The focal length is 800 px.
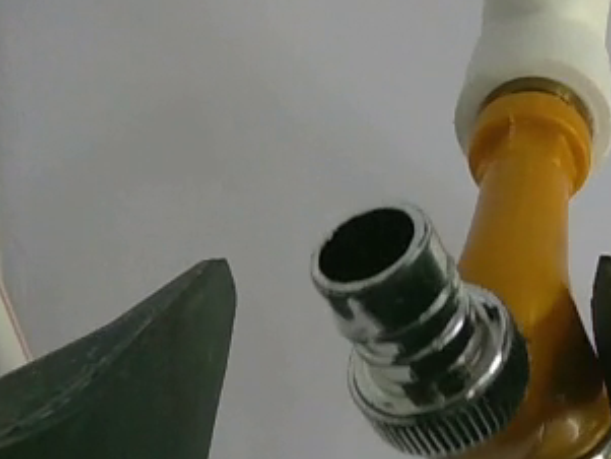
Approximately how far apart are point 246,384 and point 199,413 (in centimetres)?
55.4

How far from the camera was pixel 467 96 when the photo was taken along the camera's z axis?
18.8cm

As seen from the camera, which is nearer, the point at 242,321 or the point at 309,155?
the point at 309,155

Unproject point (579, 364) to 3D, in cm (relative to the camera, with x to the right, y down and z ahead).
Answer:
(4.5, 2.2, 12.7)

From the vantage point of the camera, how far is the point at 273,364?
0.659 meters

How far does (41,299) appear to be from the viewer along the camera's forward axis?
0.681m

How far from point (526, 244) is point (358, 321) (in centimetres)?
6.0

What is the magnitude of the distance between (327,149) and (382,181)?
4.7cm

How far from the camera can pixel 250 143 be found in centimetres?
60.5

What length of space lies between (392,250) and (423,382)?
16 millimetres

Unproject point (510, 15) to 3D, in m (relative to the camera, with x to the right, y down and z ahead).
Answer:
(0.051, -0.053, 0.191)

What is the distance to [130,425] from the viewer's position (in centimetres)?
9.6

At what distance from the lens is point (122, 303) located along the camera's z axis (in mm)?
669

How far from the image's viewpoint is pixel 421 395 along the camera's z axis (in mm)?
97

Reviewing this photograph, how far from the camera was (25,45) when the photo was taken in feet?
2.020

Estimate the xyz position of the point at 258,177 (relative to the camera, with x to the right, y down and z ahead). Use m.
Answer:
(-0.033, -0.040, 0.612)

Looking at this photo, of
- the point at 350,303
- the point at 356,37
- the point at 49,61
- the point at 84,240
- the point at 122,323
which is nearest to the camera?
the point at 350,303

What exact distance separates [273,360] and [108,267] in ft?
0.492

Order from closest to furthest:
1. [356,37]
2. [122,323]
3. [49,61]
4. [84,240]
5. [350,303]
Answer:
[350,303] → [122,323] → [356,37] → [49,61] → [84,240]

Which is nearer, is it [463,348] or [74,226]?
[463,348]

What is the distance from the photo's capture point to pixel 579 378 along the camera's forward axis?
0.413 feet
